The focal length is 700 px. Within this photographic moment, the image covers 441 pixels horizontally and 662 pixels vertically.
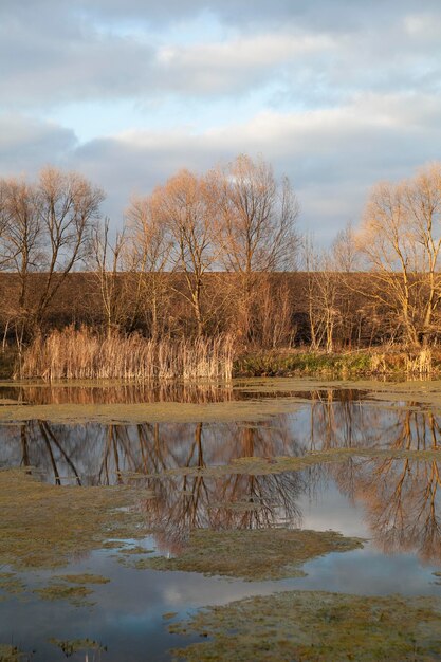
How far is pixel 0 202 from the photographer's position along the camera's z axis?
32.7m

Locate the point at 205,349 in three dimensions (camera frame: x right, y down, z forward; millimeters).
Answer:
(-469, 586, 22141)

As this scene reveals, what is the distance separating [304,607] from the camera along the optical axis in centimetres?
451

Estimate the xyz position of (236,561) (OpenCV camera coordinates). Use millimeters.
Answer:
(124, 1798, 5469)

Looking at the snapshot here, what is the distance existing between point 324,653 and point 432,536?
2.59m

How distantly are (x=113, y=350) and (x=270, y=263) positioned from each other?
10976mm

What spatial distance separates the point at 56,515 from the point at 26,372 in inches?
685

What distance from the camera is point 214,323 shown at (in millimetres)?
30844

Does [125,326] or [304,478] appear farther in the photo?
[125,326]

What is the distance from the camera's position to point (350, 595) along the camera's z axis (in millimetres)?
4762

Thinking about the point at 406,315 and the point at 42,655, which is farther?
the point at 406,315

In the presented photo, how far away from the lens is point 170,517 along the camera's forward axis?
679 centimetres

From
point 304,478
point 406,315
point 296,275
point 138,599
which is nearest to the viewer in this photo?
point 138,599

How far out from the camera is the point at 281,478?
848 cm

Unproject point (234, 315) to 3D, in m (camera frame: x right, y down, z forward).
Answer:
(0.58, -0.65, 29.47)

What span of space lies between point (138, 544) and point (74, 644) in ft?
6.12

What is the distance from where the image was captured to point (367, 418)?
13.6 metres

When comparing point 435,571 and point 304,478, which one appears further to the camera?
point 304,478

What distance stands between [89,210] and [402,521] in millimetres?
29521

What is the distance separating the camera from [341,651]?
3904 millimetres

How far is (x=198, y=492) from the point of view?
7.83 m

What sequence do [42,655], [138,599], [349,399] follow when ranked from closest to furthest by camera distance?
[42,655] → [138,599] → [349,399]

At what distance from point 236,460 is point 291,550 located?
384 cm
